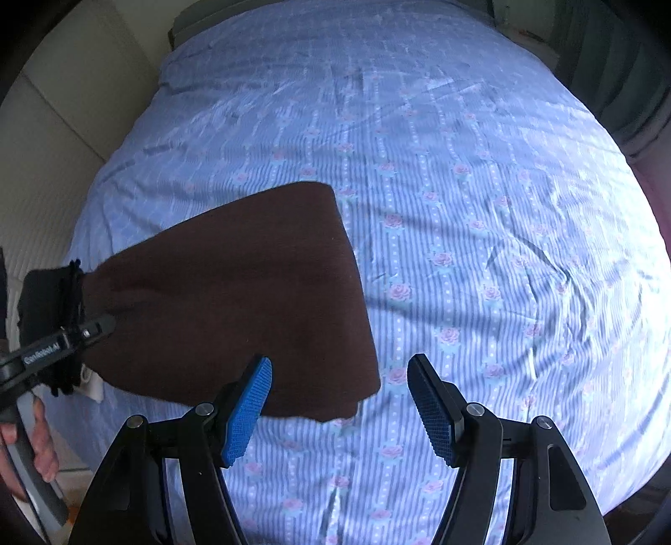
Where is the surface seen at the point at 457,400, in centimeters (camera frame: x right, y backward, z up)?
(4.0, -7.6, -3.9)

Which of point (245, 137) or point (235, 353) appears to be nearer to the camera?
point (235, 353)

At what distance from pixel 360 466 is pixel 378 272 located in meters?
0.208

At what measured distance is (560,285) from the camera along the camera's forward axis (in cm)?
22.7

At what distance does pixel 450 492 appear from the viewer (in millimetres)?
190

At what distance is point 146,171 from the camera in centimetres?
41.6

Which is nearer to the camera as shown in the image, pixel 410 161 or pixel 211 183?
pixel 410 161

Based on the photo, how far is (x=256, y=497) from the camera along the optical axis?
0.722 ft

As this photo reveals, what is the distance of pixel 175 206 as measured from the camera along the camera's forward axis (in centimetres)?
35.9

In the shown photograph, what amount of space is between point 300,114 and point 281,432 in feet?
1.541

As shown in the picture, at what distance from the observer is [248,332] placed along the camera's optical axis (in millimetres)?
205

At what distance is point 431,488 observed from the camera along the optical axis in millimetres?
197

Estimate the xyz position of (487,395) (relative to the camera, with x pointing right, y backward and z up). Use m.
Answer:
(0.150, -0.215, -0.110)

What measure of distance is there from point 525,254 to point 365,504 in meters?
0.338

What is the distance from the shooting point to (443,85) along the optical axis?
360mm

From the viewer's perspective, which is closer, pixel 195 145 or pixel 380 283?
pixel 380 283

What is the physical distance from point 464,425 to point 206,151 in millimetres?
514

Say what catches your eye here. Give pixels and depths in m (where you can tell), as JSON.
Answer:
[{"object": "pants", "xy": [235, 302], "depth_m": 0.213}, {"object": "grey headboard", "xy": [196, 13]}, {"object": "wall", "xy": [55, 125]}]
